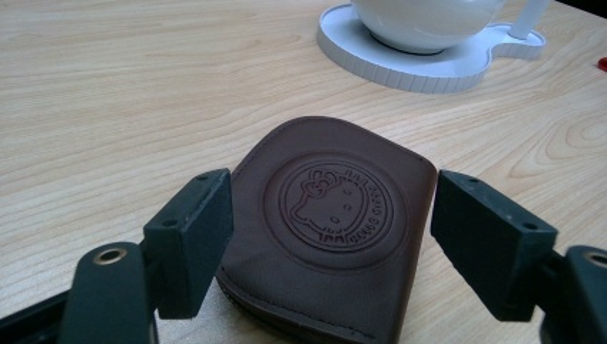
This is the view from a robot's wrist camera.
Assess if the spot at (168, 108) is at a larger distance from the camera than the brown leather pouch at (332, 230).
yes
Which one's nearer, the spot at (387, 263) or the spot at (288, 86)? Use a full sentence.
Looking at the spot at (387, 263) and the spot at (288, 86), the camera sits closer to the spot at (387, 263).
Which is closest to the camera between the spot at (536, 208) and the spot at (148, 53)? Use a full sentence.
Of the spot at (536, 208) and the spot at (148, 53), the camera is closer to the spot at (536, 208).
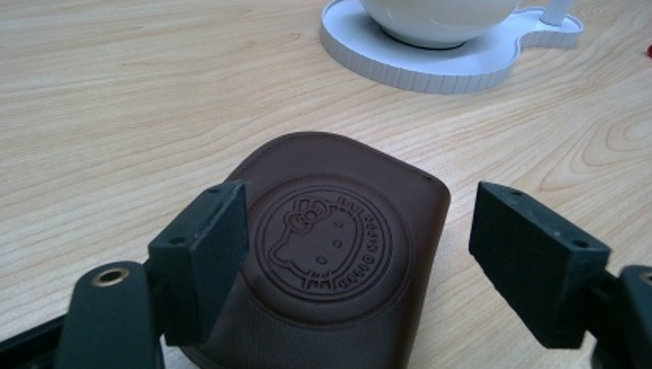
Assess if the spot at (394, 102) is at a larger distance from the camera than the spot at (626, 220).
yes
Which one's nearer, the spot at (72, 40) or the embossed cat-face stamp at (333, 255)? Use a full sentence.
Looking at the spot at (72, 40) and the embossed cat-face stamp at (333, 255), the camera sits closer to the embossed cat-face stamp at (333, 255).
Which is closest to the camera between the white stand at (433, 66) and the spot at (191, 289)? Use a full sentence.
Of the white stand at (433, 66) and the spot at (191, 289), the camera is closer to the spot at (191, 289).
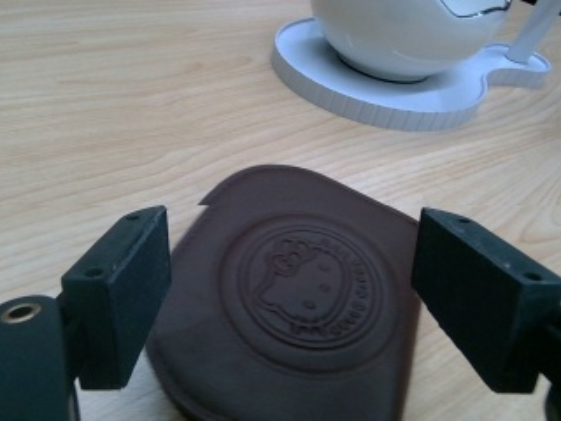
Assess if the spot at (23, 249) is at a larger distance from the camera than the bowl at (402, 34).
no
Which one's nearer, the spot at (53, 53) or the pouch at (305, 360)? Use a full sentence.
Looking at the spot at (53, 53) and the pouch at (305, 360), the camera sits closer to the pouch at (305, 360).
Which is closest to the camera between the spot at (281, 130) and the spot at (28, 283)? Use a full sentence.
Of the spot at (281, 130) and the spot at (28, 283), the camera is closer to the spot at (28, 283).
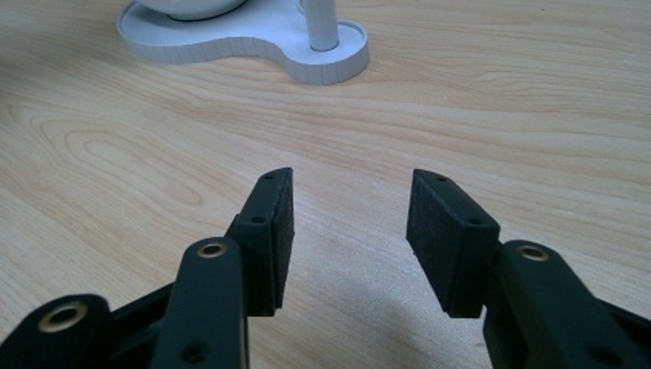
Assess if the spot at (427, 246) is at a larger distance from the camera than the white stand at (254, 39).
no
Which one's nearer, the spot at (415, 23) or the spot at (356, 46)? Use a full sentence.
Looking at the spot at (415, 23) and the spot at (356, 46), the camera sits closer to the spot at (356, 46).
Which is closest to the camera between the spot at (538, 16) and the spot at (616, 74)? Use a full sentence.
Of the spot at (538, 16) and the spot at (616, 74), the camera is closer to the spot at (616, 74).
